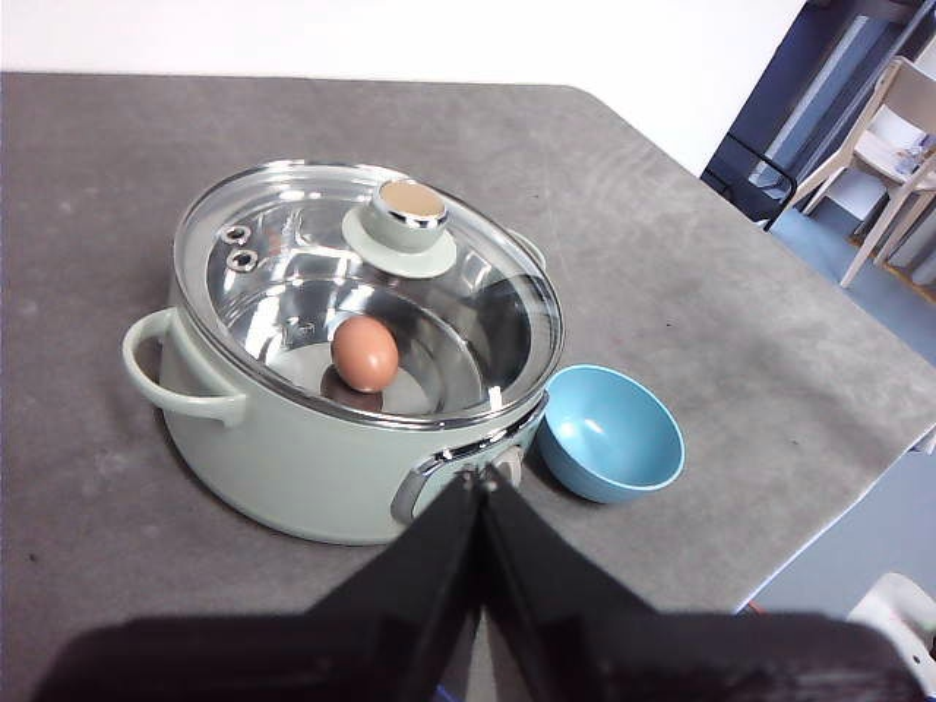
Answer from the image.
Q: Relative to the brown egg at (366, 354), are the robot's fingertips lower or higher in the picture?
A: Lower.
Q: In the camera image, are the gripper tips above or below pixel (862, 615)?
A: Above.
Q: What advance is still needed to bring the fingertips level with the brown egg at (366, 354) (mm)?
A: 290 millimetres.
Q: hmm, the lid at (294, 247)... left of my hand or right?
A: Left.
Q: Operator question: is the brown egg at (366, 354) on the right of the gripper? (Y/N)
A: N.
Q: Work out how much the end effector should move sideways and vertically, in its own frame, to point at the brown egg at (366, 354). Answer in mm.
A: 74 millimetres left, 81 millimetres down.
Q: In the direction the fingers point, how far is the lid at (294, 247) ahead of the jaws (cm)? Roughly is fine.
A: 34 centimetres.
